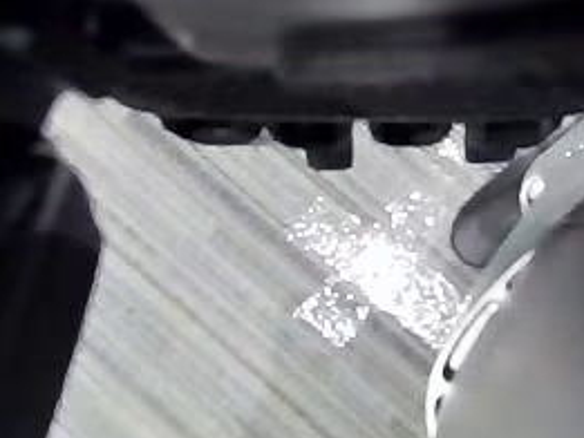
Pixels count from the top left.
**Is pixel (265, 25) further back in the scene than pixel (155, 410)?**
no

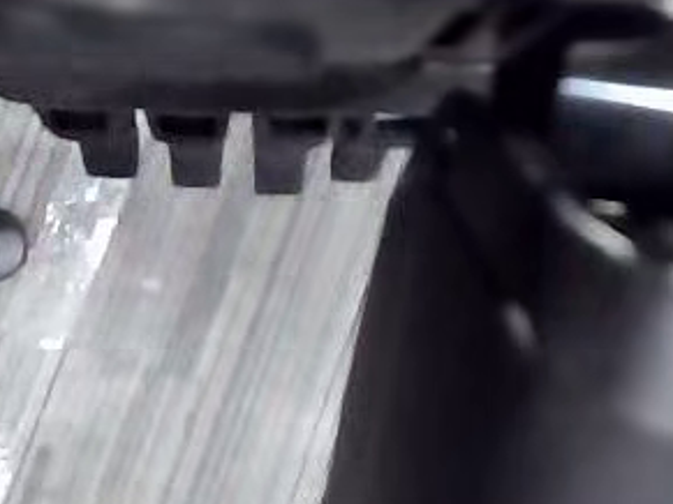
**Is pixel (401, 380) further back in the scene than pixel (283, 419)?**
no

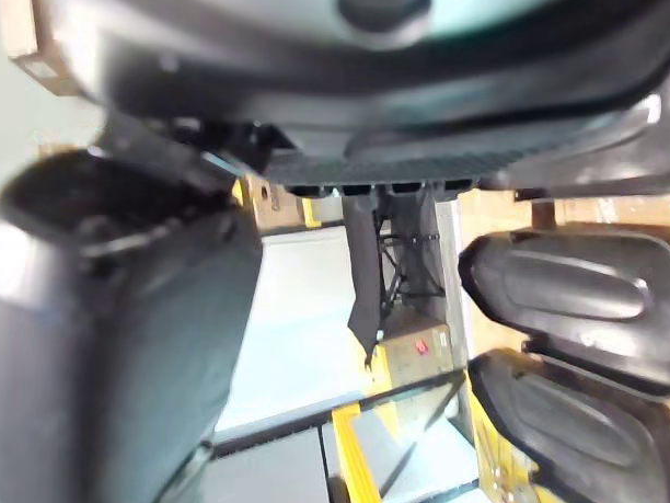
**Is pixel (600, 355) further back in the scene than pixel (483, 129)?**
yes

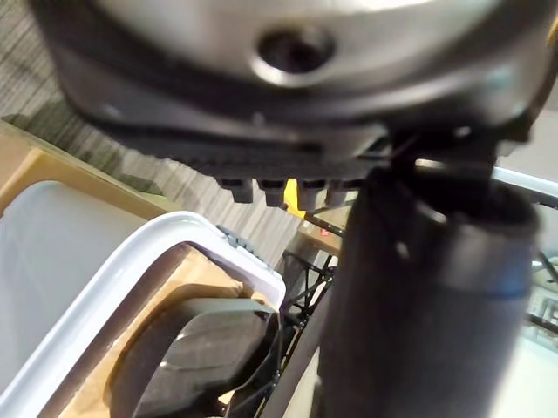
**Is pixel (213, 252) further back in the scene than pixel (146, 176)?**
no

